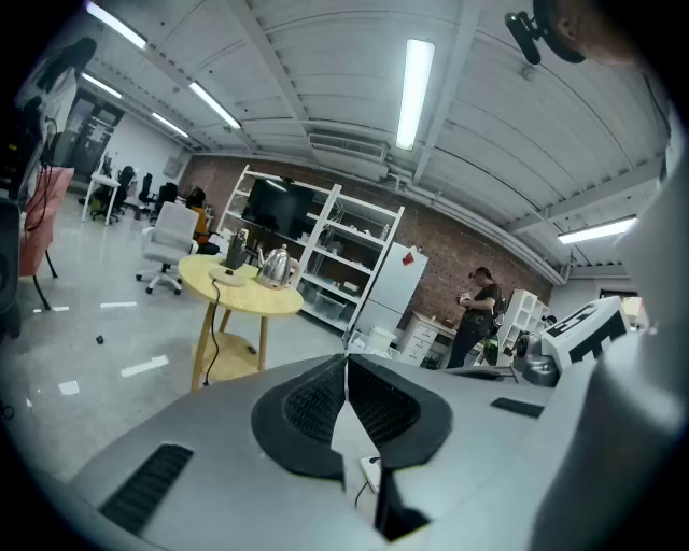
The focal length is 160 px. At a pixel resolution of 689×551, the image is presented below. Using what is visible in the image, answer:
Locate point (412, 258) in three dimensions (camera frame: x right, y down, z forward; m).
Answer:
(0.894, -0.217, 2.064)

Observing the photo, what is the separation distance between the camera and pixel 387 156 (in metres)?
2.27

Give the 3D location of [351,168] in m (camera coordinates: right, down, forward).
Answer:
(0.109, -1.887, 2.577)

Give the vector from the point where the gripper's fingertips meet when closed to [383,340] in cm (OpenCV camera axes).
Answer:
(46.1, 74.6, 177.1)

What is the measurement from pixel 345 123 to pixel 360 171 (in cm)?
87.6

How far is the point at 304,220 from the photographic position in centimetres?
200.8

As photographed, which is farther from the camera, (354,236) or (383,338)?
(354,236)

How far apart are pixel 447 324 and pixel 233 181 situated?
5.61 m

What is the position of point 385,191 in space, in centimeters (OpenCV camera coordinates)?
(74.3, -154.4, 274.7)

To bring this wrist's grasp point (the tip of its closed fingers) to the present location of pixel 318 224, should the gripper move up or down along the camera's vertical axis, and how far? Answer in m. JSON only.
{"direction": "up", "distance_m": 0.780}

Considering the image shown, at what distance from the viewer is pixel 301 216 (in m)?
2.02

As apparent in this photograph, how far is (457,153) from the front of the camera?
1.58 metres

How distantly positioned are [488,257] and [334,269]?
2869 mm

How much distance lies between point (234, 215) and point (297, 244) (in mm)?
1300

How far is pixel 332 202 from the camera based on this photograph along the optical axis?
2.24 m

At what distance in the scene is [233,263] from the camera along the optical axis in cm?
72.3

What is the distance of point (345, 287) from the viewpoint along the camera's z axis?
2.31 meters

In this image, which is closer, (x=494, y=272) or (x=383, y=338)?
(x=383, y=338)

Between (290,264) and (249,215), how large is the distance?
210.9cm

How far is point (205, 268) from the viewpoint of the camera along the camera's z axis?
56.7 cm

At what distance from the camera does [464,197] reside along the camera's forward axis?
233.8 cm

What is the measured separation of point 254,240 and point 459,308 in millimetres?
3738

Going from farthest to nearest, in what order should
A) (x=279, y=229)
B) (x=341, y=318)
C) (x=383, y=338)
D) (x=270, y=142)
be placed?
(x=270, y=142), (x=341, y=318), (x=279, y=229), (x=383, y=338)

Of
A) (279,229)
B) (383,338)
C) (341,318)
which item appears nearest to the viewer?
(383,338)

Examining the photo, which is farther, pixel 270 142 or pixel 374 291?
pixel 270 142

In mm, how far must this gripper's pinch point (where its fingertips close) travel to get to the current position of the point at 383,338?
1967

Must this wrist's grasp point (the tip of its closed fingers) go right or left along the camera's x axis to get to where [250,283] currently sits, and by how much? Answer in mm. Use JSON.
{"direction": "left", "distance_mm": 441}
